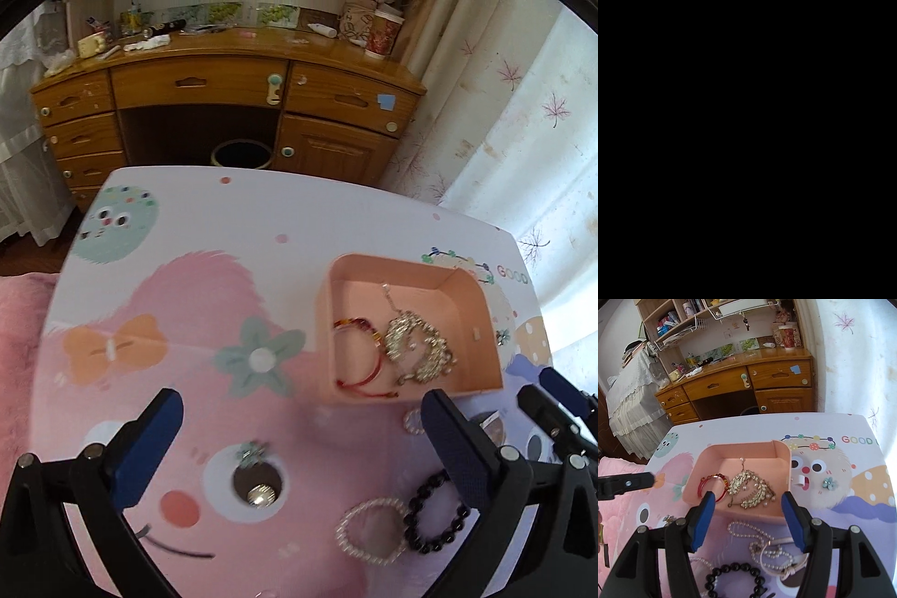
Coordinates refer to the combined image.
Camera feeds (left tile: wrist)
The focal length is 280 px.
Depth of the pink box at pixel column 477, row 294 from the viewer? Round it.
About 26 centimetres.
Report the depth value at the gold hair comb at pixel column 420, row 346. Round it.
About 26 centimetres.
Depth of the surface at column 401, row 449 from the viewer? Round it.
About 22 centimetres.
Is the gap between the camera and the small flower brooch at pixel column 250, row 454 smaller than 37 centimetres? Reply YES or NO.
YES.
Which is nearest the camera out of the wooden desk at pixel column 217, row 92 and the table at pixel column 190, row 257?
The table.
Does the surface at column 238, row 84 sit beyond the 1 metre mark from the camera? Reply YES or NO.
NO.
